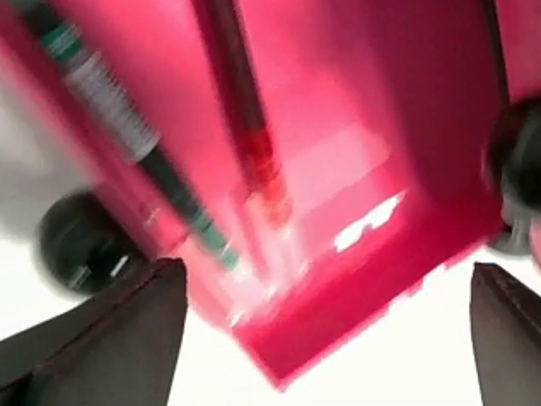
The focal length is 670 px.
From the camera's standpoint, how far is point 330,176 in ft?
0.759

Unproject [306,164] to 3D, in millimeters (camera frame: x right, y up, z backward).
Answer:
(12, 13, -225)

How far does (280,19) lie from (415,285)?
104 millimetres

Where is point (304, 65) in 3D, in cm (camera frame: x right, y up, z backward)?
(1.1, 4.2, -20.3)

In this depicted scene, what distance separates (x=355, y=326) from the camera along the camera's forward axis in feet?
0.767

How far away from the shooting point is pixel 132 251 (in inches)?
6.85

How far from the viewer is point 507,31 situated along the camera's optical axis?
15.1 cm

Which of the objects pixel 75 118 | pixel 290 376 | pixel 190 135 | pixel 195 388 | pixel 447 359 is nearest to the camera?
pixel 75 118

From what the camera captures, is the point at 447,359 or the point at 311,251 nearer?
the point at 311,251

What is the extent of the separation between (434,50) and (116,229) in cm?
11.8

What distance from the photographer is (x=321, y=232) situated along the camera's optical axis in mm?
246

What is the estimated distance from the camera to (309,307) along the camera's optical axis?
24.6 centimetres

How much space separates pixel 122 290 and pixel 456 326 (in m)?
0.258

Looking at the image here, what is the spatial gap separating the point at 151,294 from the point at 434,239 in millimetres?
141

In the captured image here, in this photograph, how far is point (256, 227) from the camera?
0.759ft

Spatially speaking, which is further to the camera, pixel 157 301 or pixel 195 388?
pixel 195 388

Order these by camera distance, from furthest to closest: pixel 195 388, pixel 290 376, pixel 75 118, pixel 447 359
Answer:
pixel 447 359 → pixel 195 388 → pixel 290 376 → pixel 75 118

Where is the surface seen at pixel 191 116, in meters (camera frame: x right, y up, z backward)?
(-0.022, 0.025, -0.199)

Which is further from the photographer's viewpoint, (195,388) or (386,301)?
(195,388)

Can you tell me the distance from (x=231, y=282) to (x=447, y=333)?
15.5 cm

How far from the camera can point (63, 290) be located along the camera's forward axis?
0.179m

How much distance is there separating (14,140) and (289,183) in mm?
86

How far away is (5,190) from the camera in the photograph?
0.187 metres
